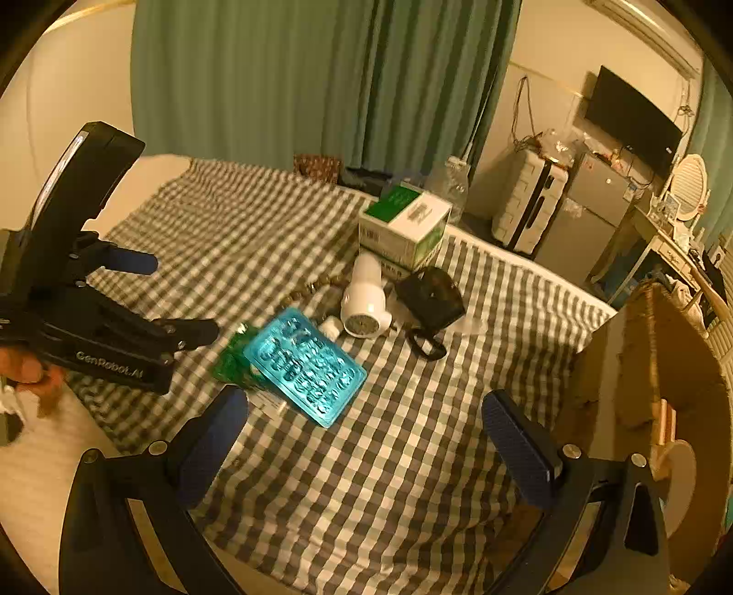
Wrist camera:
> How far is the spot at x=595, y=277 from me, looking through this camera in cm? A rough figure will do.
about 153 cm
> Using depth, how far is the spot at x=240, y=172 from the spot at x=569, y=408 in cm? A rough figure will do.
about 62 cm
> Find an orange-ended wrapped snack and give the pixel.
can't see any orange-ended wrapped snack
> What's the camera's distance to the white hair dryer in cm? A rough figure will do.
about 26 cm
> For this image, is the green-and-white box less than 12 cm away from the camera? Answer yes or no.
no
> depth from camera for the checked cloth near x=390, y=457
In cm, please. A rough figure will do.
about 21 cm
